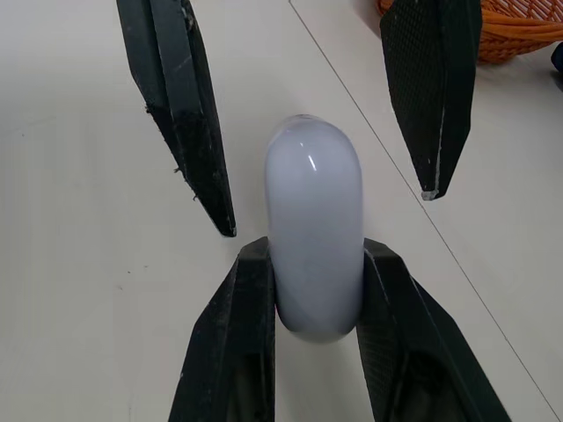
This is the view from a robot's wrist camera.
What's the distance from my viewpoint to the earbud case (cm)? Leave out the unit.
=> 7.1
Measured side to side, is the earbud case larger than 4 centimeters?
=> No.
